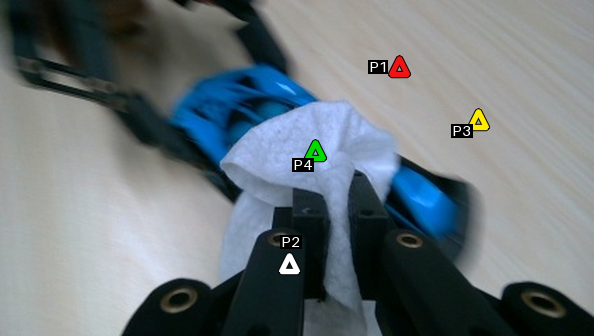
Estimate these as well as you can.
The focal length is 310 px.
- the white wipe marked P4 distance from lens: 96 mm.
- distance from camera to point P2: 61 mm.
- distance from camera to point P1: 209 mm.
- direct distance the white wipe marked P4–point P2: 43 mm.
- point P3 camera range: 189 mm.
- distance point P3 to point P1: 61 mm.
